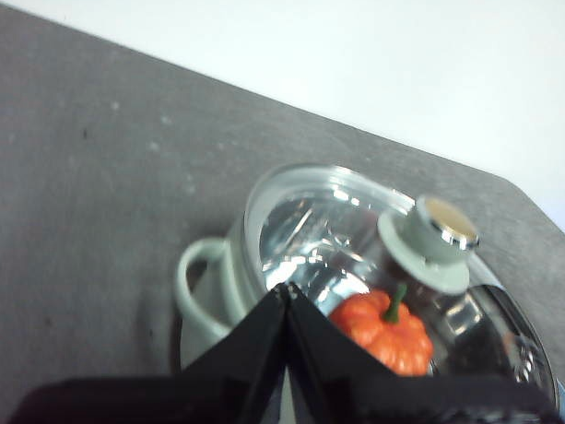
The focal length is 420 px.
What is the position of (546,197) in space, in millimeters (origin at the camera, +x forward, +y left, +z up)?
(1236, -777, 42)

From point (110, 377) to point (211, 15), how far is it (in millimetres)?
588

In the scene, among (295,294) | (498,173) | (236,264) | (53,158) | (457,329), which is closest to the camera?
(295,294)

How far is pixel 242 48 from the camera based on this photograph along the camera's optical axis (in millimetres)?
735

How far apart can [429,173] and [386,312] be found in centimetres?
67.0

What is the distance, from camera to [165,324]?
33.9cm

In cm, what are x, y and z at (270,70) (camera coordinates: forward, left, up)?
(77.4, 2.2, 26.2)

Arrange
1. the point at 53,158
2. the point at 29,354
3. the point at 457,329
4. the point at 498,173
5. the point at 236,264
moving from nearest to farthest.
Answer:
the point at 236,264 < the point at 29,354 < the point at 457,329 < the point at 53,158 < the point at 498,173

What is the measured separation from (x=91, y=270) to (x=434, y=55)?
30.10 inches

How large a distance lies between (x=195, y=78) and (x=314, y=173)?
1.476 feet

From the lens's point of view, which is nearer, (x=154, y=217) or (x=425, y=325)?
(x=425, y=325)

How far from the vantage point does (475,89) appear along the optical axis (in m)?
0.917

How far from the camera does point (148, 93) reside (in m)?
0.606

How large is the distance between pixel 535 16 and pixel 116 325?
932mm

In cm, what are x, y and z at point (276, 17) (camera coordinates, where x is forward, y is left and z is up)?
(71.6, 0.9, 33.1)

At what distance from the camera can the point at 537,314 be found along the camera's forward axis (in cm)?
64.5

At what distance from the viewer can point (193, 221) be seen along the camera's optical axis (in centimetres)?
44.6

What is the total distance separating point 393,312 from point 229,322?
0.392 ft

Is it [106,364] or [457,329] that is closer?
[106,364]

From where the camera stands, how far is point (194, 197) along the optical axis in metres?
0.476

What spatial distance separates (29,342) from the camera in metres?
0.284

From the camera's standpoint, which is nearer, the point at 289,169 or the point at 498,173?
the point at 289,169

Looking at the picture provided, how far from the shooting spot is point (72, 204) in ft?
1.277
